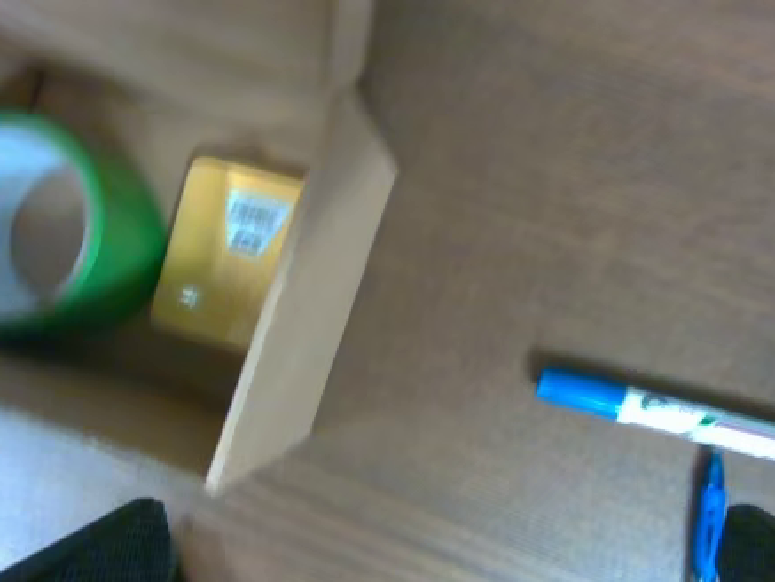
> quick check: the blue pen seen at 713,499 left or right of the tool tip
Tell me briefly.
To reach the blue pen seen at 713,499, the hand has to go right.
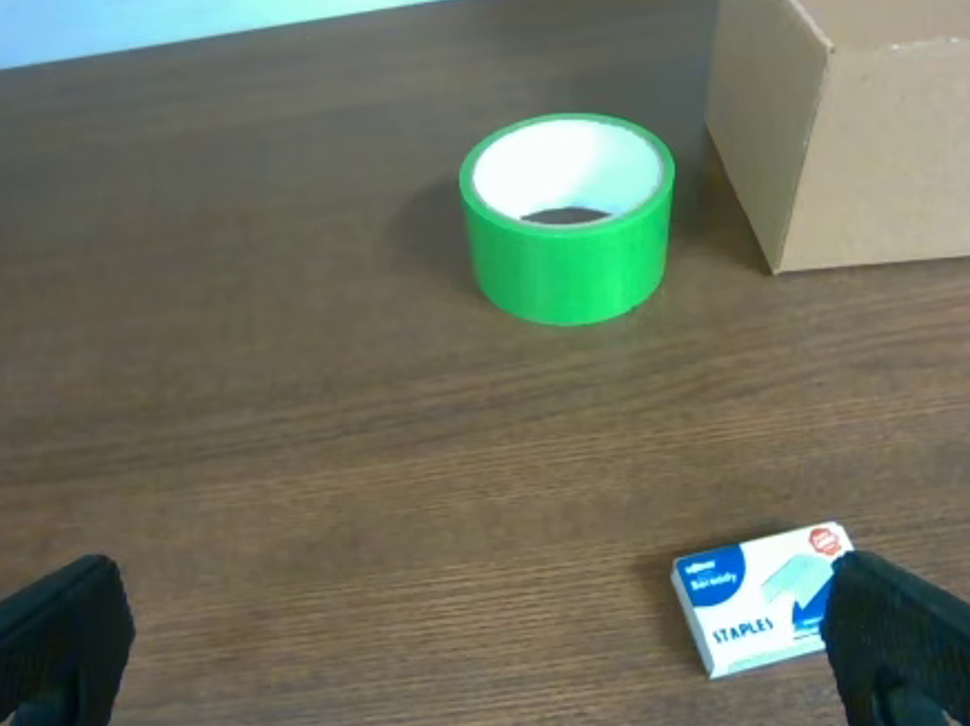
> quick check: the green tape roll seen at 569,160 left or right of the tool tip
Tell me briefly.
To reach the green tape roll seen at 569,160, the hand has to go right.
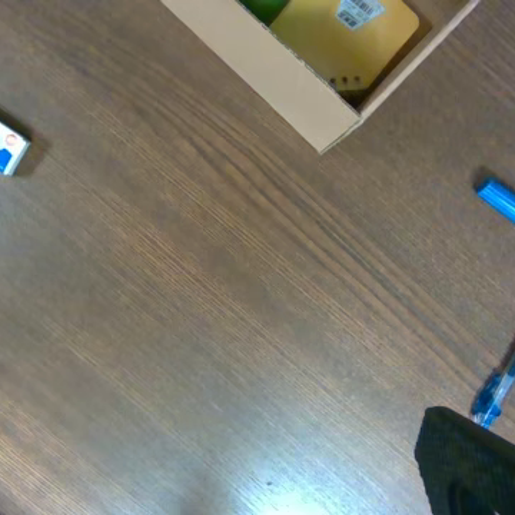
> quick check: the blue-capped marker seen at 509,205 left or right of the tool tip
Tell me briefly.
To reach the blue-capped marker seen at 509,205, the hand has to go right.
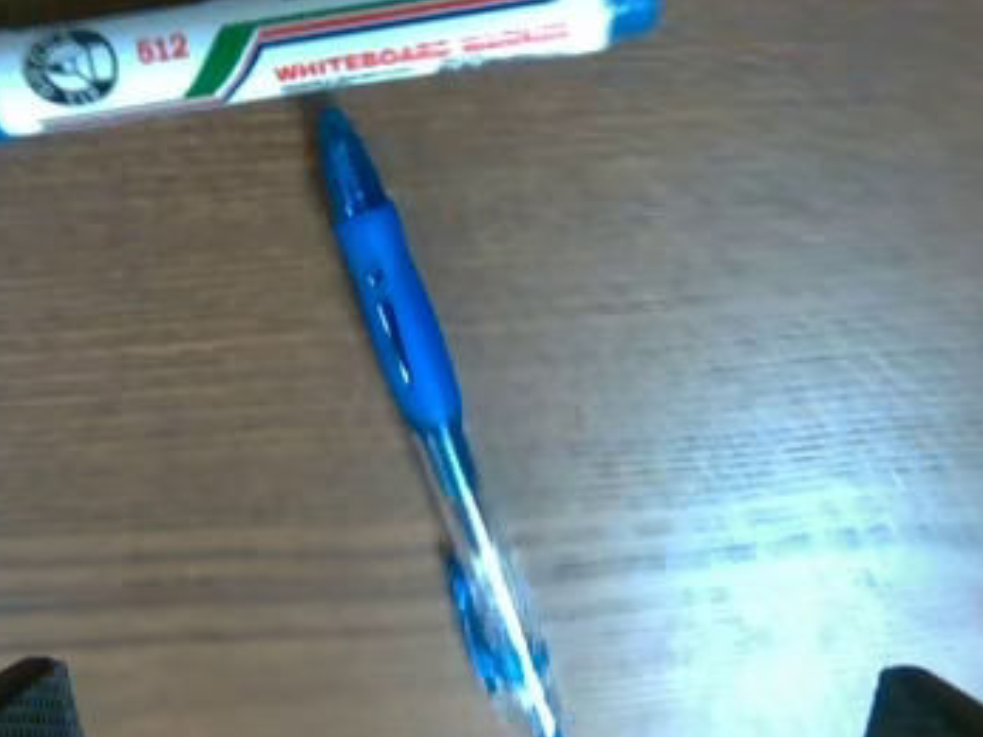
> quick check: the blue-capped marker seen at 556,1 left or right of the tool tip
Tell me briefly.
To reach the blue-capped marker seen at 556,1, the hand has to go right.
